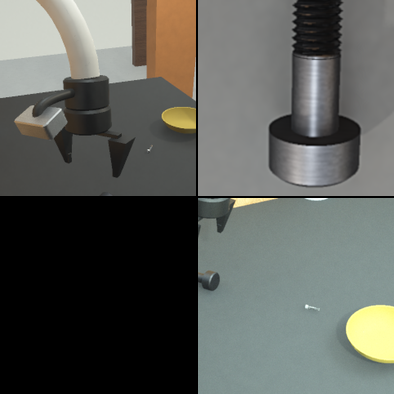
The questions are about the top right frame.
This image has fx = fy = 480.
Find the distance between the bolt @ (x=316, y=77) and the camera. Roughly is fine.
about 182 mm
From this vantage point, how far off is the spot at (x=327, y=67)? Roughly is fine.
about 182 mm
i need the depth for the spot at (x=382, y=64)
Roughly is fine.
about 204 mm
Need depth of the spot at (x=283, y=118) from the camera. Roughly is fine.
about 209 mm
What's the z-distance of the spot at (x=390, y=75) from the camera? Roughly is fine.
about 205 mm
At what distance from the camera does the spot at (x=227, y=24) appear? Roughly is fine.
about 213 mm
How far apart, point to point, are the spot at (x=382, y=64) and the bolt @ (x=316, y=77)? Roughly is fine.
about 38 mm
